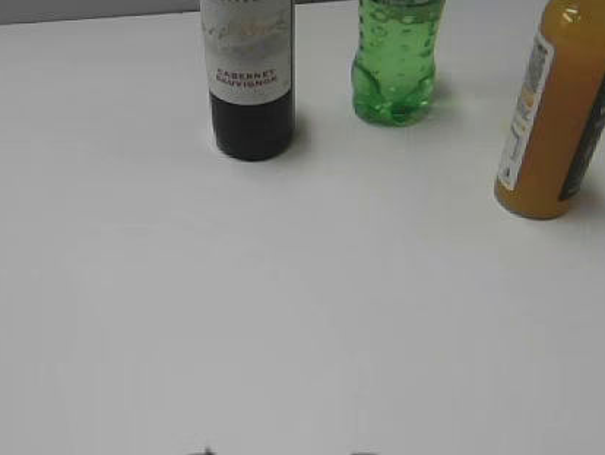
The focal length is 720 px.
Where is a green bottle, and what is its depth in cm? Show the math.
Location: (399, 18)
Edges: (358, 51), (432, 58)
Size in pixels = √((432 - 358)² + (58 - 51)²) = 74 px
Actual size ≈ 5.4 cm
Distance = focal length · actual size / size in pixels = 720 · 5.4 / 74 = 52.5 cm
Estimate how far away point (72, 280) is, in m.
0.47
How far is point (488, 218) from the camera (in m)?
0.49
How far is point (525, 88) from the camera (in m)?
0.44
